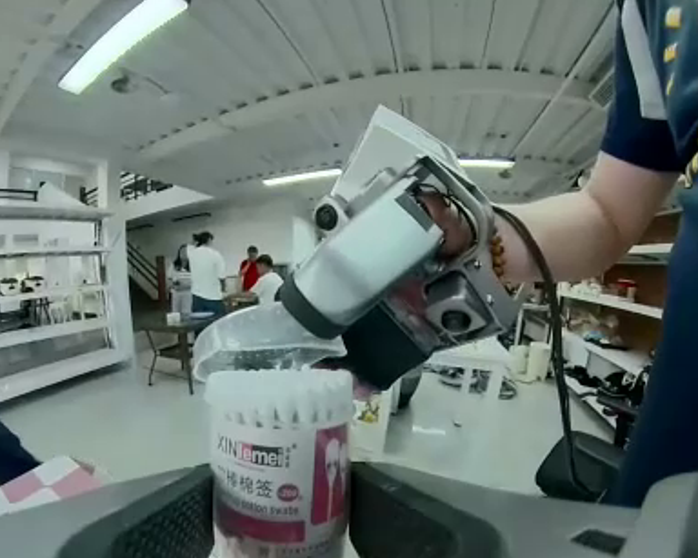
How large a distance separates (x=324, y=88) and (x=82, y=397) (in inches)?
149.16

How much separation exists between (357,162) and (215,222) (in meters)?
6.205

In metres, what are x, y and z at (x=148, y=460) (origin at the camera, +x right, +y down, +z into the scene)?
(-1.172, 1.068, 1.115)

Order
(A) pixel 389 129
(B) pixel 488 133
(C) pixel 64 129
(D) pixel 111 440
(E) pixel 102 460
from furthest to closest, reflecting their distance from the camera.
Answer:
(B) pixel 488 133, (C) pixel 64 129, (D) pixel 111 440, (E) pixel 102 460, (A) pixel 389 129

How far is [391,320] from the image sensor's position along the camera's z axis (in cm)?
17.5

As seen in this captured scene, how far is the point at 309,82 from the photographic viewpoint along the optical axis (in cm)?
249.7

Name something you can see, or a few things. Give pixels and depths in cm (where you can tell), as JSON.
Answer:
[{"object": "cotton swab container", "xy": [282, 466], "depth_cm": 6.6}, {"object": "clear lid", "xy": [249, 340]}]

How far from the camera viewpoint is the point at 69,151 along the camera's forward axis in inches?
83.98

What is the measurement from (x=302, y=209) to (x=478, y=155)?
11.516 ft

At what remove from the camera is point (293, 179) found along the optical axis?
419.4 centimetres

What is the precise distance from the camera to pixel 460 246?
166 millimetres

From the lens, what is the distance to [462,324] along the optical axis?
0.173 meters

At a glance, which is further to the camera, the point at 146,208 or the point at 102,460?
the point at 146,208

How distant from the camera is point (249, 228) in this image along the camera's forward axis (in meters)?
5.636

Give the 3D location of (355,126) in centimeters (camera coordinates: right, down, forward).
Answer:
(13.8, -193.2, 344.0)

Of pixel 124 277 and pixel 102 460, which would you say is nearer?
pixel 102 460

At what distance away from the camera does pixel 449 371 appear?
2973mm

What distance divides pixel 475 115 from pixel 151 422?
446.1cm
